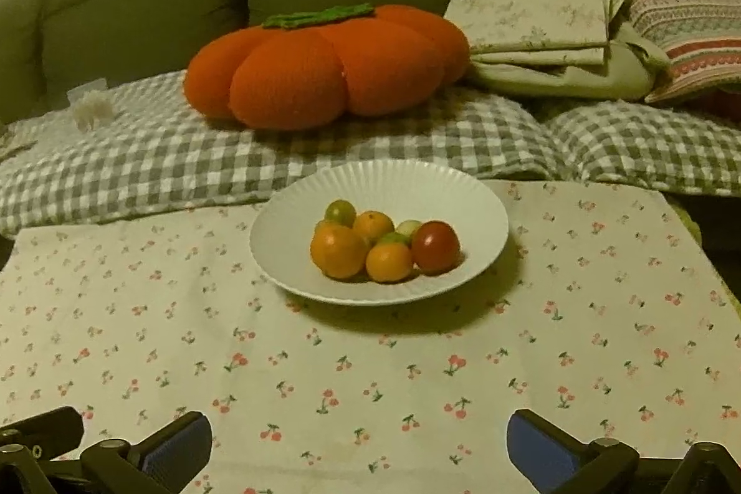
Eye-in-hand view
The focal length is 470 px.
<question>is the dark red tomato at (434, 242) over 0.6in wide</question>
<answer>yep</answer>
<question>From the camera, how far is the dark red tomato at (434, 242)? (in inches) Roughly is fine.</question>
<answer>about 13in</answer>
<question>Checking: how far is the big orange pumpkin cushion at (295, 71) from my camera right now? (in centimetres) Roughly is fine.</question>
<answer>about 43cm</answer>
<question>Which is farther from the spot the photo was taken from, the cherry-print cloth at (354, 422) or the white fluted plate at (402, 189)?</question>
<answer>the white fluted plate</answer>
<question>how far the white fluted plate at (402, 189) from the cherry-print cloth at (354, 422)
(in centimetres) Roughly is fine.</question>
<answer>about 25cm</answer>
